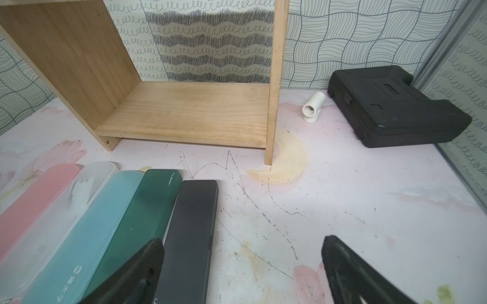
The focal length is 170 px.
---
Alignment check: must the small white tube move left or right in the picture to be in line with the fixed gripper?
left
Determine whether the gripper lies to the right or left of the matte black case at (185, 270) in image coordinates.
right
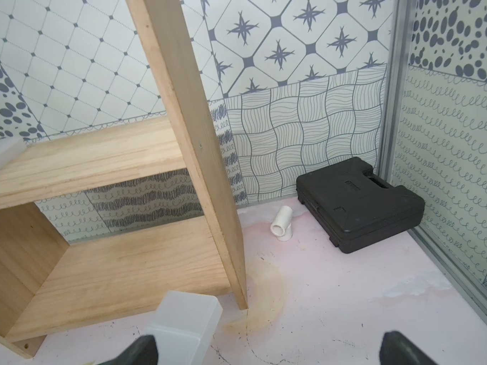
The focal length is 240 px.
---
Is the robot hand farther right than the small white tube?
No.
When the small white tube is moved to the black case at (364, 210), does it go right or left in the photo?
right
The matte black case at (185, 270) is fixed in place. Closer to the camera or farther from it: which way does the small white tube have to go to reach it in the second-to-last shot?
closer
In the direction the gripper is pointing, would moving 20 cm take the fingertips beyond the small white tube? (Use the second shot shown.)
No.
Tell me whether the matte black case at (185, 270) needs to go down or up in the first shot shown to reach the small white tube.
up
